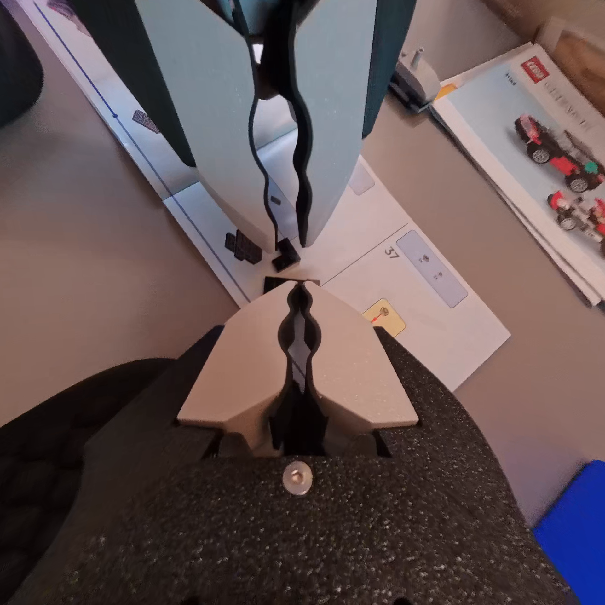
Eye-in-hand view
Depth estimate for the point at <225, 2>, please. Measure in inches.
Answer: Approximately 3.2 inches.
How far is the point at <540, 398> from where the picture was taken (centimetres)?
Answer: The camera is 15.5 centimetres from the point at <540, 398>.
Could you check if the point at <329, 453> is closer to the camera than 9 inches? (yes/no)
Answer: yes
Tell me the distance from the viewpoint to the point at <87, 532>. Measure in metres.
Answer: That's 0.045 metres.
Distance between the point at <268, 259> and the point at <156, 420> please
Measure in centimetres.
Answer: 10.9 centimetres
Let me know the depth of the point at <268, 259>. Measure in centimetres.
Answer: Around 15.6 centimetres.
